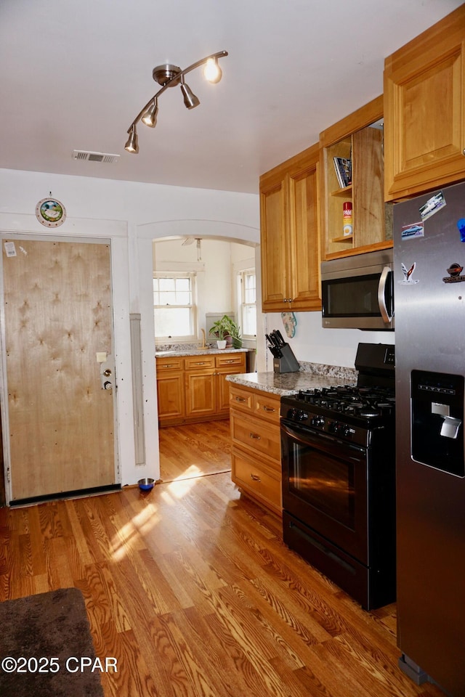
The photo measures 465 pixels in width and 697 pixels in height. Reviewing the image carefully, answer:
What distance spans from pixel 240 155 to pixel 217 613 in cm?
282

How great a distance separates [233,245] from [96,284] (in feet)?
11.8

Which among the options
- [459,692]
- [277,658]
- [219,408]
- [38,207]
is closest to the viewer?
[459,692]

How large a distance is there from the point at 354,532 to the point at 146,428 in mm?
2246

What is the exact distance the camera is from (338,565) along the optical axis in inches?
94.6

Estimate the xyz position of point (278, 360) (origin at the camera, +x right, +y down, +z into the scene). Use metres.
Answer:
(0.37, 0.10, 3.77)

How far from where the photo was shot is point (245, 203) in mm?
4363

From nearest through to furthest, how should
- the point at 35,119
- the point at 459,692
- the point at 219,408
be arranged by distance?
1. the point at 459,692
2. the point at 35,119
3. the point at 219,408

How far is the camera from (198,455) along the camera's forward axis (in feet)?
15.8

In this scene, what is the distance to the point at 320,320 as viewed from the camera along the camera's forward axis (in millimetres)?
3650

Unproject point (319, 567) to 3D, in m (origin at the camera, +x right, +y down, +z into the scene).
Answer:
(0.47, 1.19, 2.57)

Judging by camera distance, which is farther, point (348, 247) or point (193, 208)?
point (193, 208)

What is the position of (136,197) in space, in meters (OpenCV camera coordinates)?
(-0.81, -1.27, 3.95)

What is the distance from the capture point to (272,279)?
12.0 feet

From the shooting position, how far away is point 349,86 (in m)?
2.36

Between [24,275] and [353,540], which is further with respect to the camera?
[24,275]

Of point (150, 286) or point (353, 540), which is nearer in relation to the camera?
point (353, 540)

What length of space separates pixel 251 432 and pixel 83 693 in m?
1.86

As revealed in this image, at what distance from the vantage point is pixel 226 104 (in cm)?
248

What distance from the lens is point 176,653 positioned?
6.63 feet

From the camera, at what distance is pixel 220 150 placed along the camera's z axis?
10.4ft

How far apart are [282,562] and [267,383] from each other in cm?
111

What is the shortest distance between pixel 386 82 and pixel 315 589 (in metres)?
2.47
